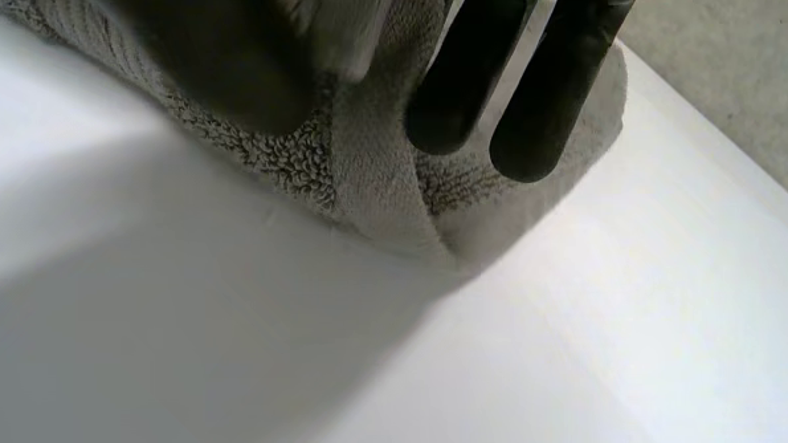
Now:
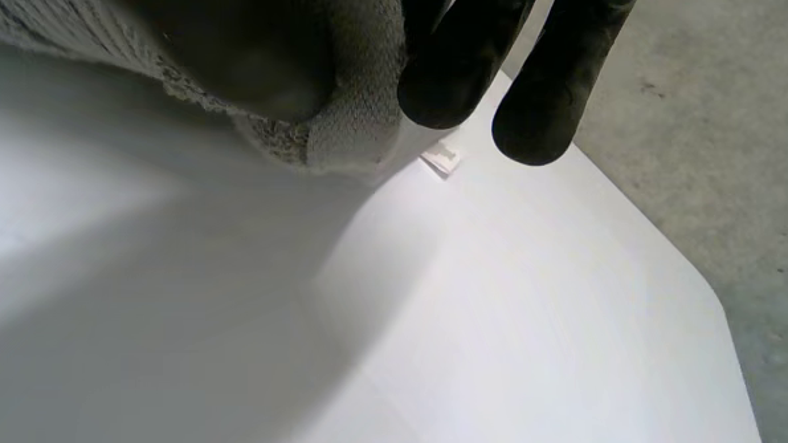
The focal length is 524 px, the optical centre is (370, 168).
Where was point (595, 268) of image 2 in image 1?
[780, 269]
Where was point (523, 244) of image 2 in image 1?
[705, 239]
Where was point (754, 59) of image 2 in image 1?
out of view
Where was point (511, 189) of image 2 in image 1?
[679, 179]
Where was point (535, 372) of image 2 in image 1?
[752, 381]
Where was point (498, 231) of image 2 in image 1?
[678, 224]
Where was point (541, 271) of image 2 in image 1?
[728, 269]
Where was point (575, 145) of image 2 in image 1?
[724, 134]
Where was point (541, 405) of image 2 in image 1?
[767, 420]
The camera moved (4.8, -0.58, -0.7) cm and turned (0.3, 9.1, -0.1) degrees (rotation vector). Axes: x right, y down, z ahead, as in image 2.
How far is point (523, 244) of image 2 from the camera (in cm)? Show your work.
In image 1: (705, 239)
Lens distortion: small
With the camera's turn undone = (705, 239) rotated by (-0.3, -9.1, 0.1) degrees = (598, 236)
Shift in x = 598 - 523 = 75 px
Pixels from centre = 598 - 370 = 228 px
Depth = (focal length * move right - pixels from centre * move ahead) / shift = (524 * 4.8 - 228 * (-0.7)) / 75 = (2515.2 - (-159.6)) / 75 = 2674.8 / 75 = 35.7 cm
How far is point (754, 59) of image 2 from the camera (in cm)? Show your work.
In image 1: out of view, so can't triangulate
Depth: about 55.8 cm
